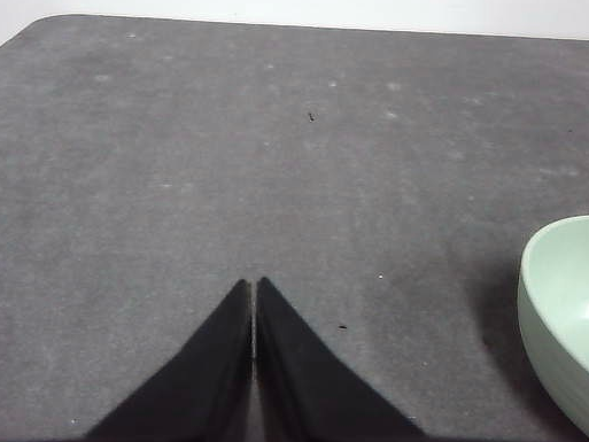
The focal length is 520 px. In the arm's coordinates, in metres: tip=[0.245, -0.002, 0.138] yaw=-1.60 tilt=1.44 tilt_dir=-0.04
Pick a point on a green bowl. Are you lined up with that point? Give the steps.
Green bowl: at (571, 313)
Going straight down, the gripper lands: below the image
Gap right in the image ≈ 0.170 m
Gap up in the image ≈ 0.113 m
Image right, in the arm's axes = (cos(yaw), sin(yaw)) = (cos(-1.60), sin(-1.60)) = (-0.029, -1.000)
Image up, in the arm's axes = (-sin(yaw), cos(yaw)) = (1.000, -0.029)
Move = gap right × image right + gap up × image up = 0.170 × (-0.029, -1.000) + 0.113 × (1.000, -0.029) = (0.108, -0.173) m
Goal = tip + move = (0.245, -0.002) + (0.108, -0.173) = (0.353, -0.175) m
Distance to move = √(0.108² + (-0.173)²) = 0.204 m
Lined up (within 0.02 m)? 0.204 ≥ 0.02, so no
